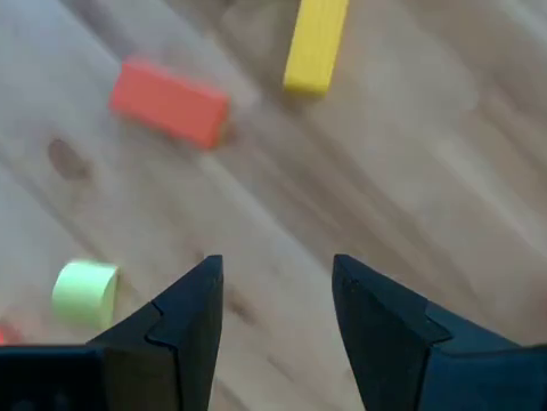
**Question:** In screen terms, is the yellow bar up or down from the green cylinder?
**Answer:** up

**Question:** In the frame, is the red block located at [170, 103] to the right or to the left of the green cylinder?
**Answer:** right

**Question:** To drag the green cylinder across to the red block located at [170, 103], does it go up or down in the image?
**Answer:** up

